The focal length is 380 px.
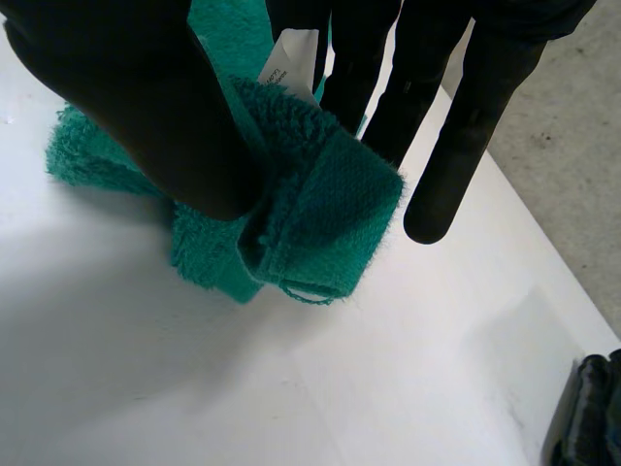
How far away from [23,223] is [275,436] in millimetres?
126

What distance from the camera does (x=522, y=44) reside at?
10.9cm

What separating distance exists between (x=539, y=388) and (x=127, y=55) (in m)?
0.36

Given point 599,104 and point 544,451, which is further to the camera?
point 599,104

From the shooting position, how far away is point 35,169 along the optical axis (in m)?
0.15

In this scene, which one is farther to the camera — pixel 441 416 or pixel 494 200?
pixel 494 200

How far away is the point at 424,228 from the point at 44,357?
5.35 inches

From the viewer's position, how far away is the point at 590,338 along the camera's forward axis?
45.8 cm

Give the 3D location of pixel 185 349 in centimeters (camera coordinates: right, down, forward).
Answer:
(-4.8, 4.7, 15.1)

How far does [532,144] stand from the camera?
580 millimetres

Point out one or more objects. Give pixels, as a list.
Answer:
- white label (276, 68)

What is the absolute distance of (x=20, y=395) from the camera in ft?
0.38

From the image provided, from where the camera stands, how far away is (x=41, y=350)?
12.3 centimetres

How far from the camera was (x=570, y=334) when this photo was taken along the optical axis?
1.365ft

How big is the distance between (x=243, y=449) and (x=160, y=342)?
0.169 ft

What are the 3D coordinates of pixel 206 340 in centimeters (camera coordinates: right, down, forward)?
(-4.2, 4.6, 15.8)

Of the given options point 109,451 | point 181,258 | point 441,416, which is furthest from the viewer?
point 441,416

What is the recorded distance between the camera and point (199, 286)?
0.17 metres
